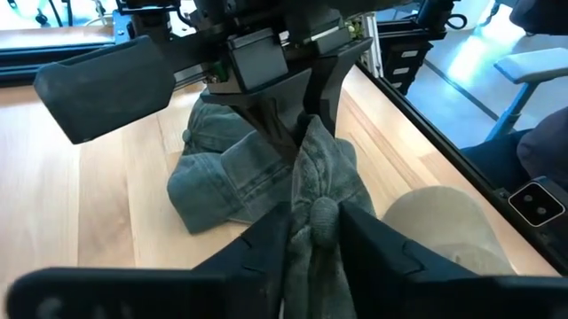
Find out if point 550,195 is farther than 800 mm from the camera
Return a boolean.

false

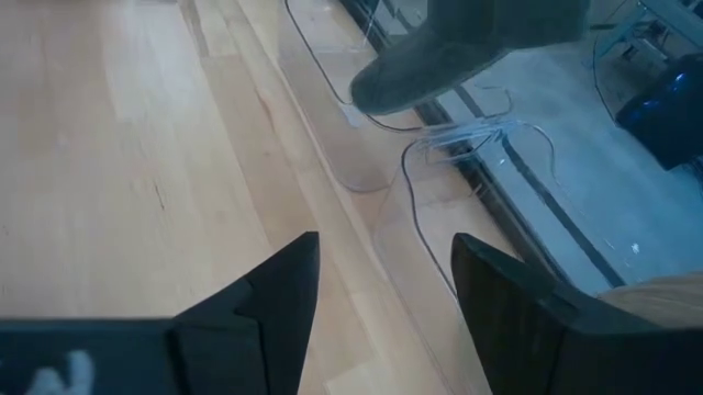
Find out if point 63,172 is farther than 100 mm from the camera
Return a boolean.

true

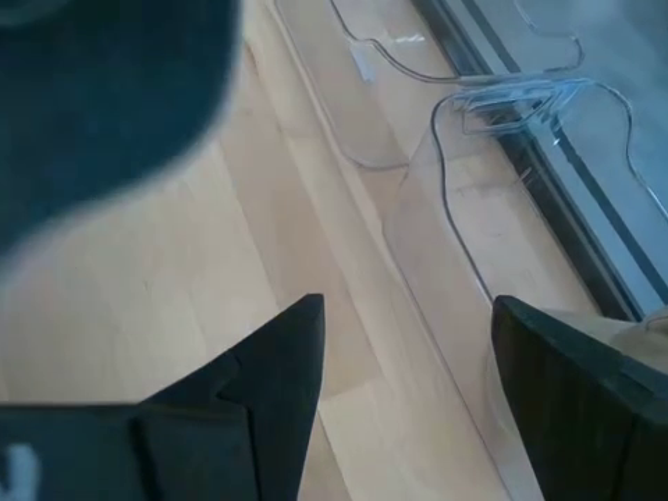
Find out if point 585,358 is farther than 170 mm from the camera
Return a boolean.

false

